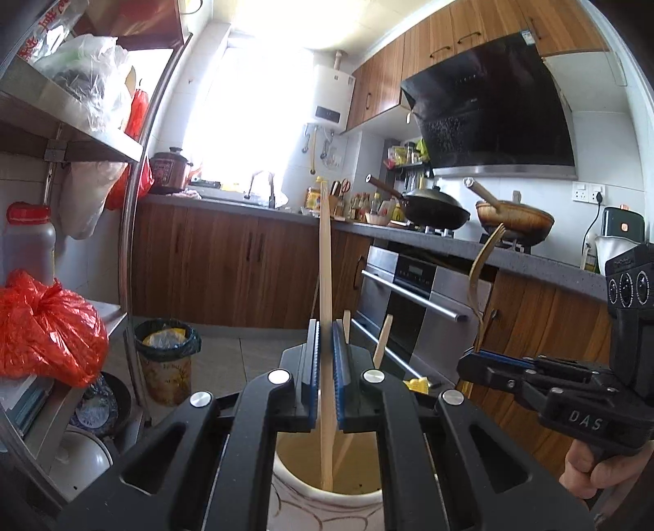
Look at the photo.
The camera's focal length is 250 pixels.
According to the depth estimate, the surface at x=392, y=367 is 0.82 meters from the camera.
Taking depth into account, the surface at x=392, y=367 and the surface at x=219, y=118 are 2.00 meters apart.
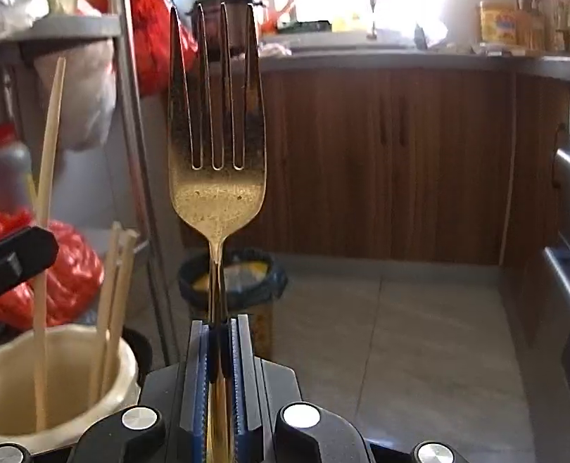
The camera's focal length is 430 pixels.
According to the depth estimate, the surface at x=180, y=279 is 1.03 meters from the camera.
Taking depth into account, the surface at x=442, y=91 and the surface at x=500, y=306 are 0.73 meters apart.
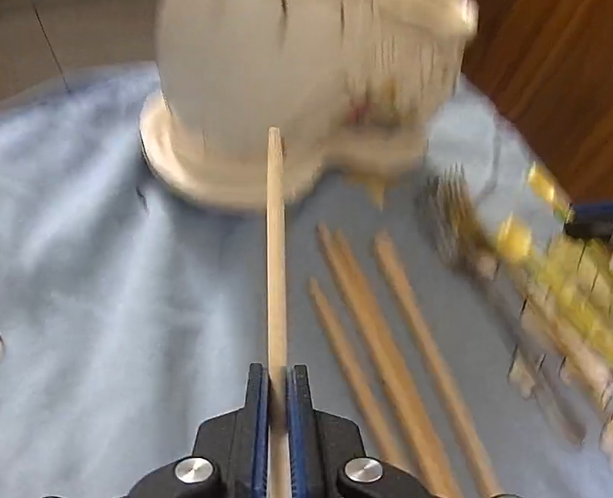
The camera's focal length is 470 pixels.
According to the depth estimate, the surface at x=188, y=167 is 0.23 meters from the camera.
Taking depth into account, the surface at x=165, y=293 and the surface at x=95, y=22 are 1.37 meters apart.
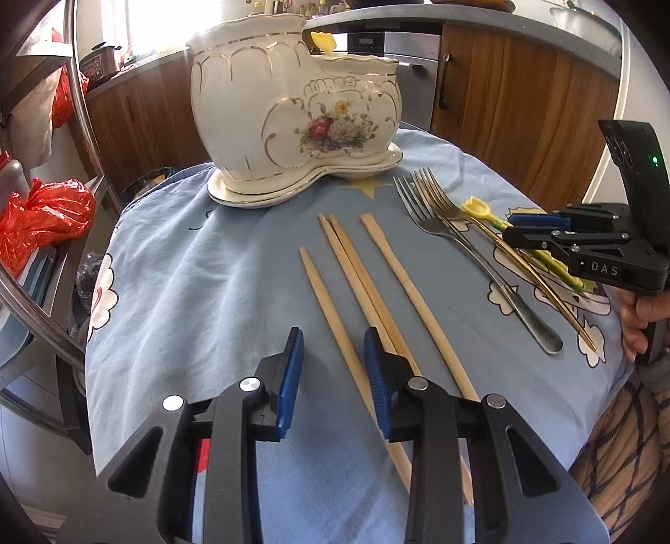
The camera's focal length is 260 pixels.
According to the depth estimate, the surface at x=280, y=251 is 0.17 meters from the camera.
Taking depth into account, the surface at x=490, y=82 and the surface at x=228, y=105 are 0.56 meters apart.
